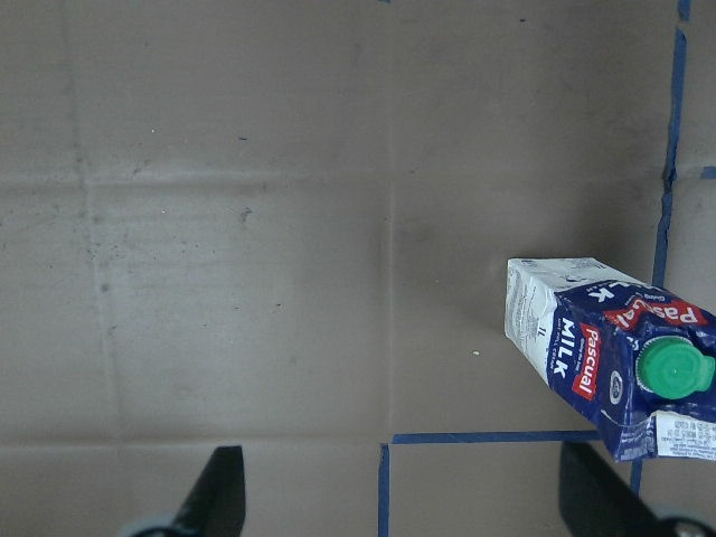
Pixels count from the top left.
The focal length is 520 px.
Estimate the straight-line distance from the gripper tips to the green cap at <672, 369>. Estimated at 17.9 centimetres.
